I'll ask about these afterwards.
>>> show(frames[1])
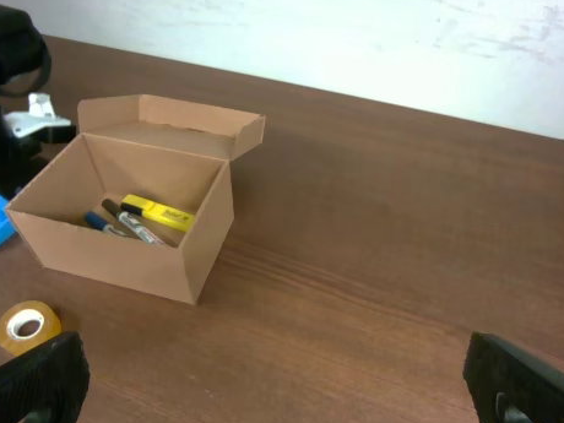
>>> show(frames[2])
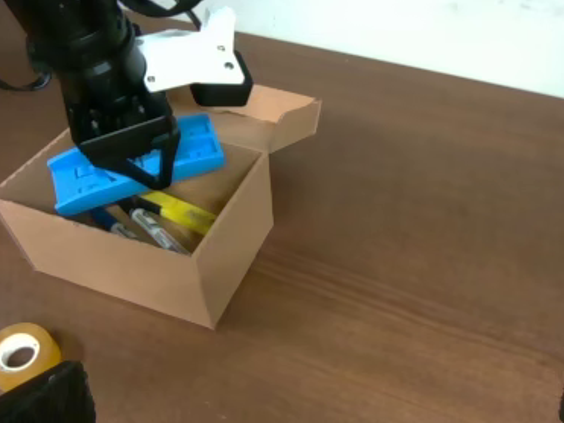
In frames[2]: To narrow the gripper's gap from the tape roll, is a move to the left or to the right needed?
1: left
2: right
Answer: 1
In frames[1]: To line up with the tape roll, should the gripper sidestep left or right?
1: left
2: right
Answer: 1
